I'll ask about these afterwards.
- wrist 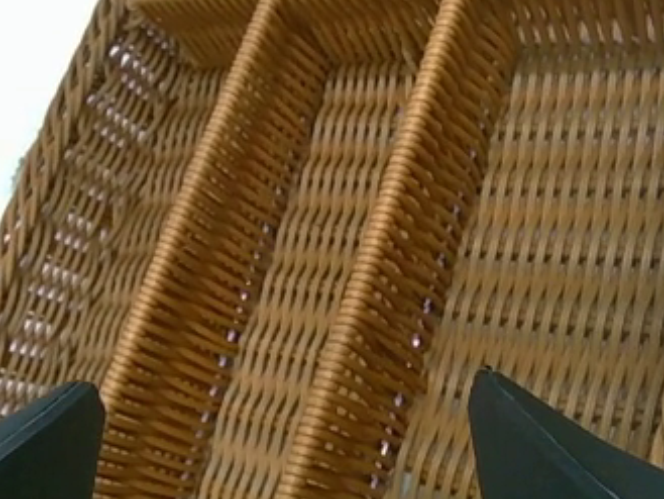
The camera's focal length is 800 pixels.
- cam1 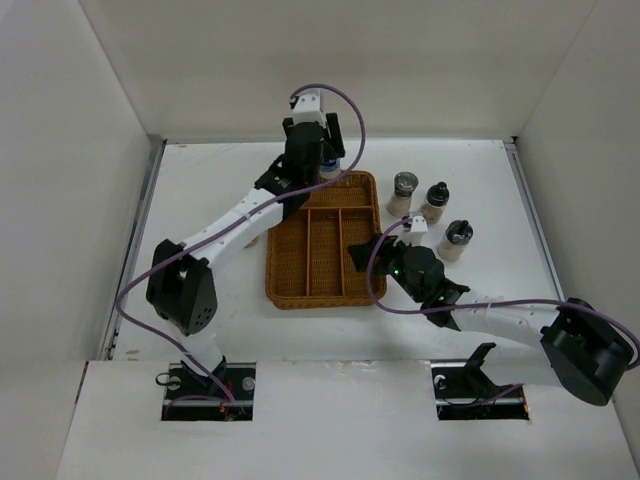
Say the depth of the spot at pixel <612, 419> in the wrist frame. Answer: Around 0.23 metres
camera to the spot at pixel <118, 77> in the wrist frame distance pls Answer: Around 0.37 metres
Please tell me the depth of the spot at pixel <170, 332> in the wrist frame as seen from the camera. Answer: Around 0.29 metres
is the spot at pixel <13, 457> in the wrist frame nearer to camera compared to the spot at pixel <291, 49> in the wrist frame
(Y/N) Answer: Y
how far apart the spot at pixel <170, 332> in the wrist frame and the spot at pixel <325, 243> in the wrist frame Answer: Around 0.07 metres
